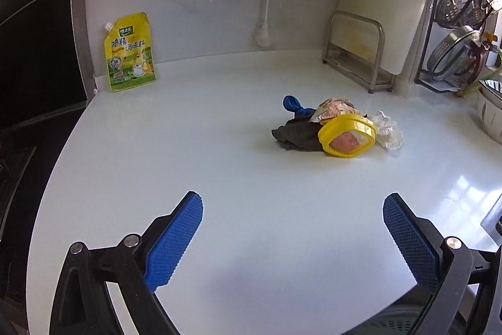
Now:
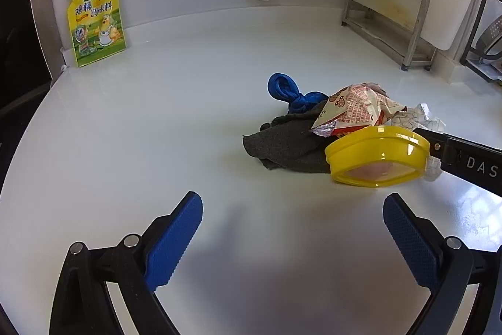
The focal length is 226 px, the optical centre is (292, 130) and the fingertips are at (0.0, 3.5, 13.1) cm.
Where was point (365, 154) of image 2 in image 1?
[340, 130]
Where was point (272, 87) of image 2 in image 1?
[286, 102]
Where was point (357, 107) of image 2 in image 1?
[334, 109]
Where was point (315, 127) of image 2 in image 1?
[312, 118]
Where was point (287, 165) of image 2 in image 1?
[298, 144]
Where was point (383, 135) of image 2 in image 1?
[353, 118]
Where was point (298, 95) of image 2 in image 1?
[300, 107]
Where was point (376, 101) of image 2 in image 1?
[347, 110]
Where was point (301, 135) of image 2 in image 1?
[304, 126]
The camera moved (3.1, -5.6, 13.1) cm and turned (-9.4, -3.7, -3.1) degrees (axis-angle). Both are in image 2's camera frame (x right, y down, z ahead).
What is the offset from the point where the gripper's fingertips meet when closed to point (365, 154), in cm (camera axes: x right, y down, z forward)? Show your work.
Match in image 1: (340, 130)
Lens distortion: small
Without the rotation = (340, 130) rotated by (9.4, 3.7, 3.1) degrees = (357, 95)
Disparity in y = 95 - 154 = -59 px
Pixels from centre = 95 - 130 = -35 px
Depth = (focal length × move down - pixels from centre × move ahead) / disparity = (226 × (-5.6) - (-35) × 13.1) / (-59) = (-1265.6 - (-458.5)) / (-59) = -807.1 / (-59) = 13.7 cm
Right of the camera ≈ 4.6 cm
Down from the camera ≈ 1.6 cm
Offset = (right, down, depth) - fingertips = (4.6, 1.6, 13.7) - (0.0, 3.5, 13.1) = (4.6, -1.9, 0.6) cm
Between the fingers? maybe
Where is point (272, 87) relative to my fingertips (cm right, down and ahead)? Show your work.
Match in image 1: (286, 102)
Lens distortion: small
Without the rotation = (286, 102) rotated by (9.4, 3.7, 3.1) degrees = (303, 63)
Disparity in x = 303 - 272 = 31 px
Pixels from centre = 303 - 292 = 11 px
Depth = (focal length × move right - pixels from centre × move ahead) / disparity = (226 × 3.1 - 11 × 13.1) / 31 = (700.6 - 144.1) / 31 = 556.5 / 31 = 18.0 cm
Right of the camera = (x - centre x) × depth / focal length = (272 - 292) × 18.0 / 226 = -1.6 cm
Down from the camera = (y - centre y) × depth / focal length = (87 - 130) × 18.0 / 226 = -3.4 cm
Offset = (right, down, depth) - fingertips = (-1.6, -3.4, 18.0) - (0.0, 3.5, 13.1) = (-1.6, -6.9, 4.9) cm
Between the fingers? no
